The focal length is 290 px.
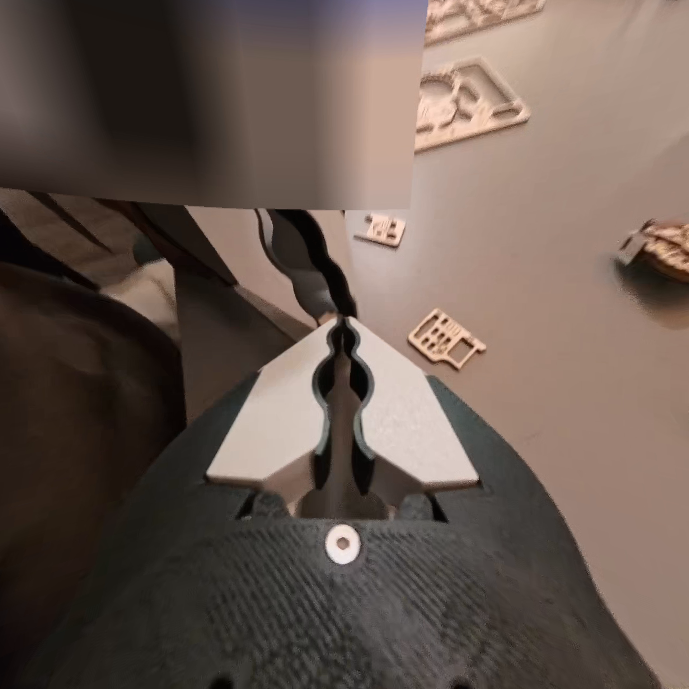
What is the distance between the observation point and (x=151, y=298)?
287mm

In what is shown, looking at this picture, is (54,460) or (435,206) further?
(435,206)

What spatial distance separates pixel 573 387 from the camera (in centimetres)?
16.1

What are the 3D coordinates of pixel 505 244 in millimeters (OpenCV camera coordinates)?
(111, -69, 198)

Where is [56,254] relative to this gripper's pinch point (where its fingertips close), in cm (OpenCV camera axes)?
(-115.4, -34.8, 100.7)

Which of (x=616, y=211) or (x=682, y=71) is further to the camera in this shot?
(x=682, y=71)

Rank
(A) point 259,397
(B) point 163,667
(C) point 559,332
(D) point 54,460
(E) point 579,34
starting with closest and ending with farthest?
(B) point 163,667 < (A) point 259,397 < (D) point 54,460 < (C) point 559,332 < (E) point 579,34

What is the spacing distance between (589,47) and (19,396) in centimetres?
51.6

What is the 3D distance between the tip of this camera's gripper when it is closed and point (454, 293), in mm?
80

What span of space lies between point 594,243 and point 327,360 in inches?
8.35

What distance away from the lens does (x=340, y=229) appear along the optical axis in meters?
0.153

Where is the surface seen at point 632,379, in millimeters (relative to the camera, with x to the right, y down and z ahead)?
(161, 20, 162)

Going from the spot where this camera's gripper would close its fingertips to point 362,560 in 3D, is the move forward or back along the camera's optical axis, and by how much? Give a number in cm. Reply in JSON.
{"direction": "back", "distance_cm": 10.5}

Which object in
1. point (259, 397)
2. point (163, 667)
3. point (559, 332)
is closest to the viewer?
point (163, 667)

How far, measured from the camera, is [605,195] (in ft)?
0.691

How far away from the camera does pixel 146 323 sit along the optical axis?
0.719ft

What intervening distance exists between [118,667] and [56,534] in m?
0.136

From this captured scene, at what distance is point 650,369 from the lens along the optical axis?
16.3 centimetres

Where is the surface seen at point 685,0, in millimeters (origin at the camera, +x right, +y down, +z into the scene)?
(357, -360, 302)

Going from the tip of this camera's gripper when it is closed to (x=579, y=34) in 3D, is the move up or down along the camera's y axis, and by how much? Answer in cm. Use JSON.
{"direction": "up", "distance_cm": 29.4}

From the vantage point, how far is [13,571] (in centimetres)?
11.4

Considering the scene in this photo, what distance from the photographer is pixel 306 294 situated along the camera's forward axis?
19.0cm

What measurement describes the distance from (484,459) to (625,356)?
0.163m

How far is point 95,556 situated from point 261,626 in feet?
0.486

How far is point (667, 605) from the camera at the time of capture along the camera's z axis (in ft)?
0.412

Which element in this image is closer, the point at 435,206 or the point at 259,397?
the point at 259,397

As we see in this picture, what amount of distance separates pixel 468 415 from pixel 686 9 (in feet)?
1.724
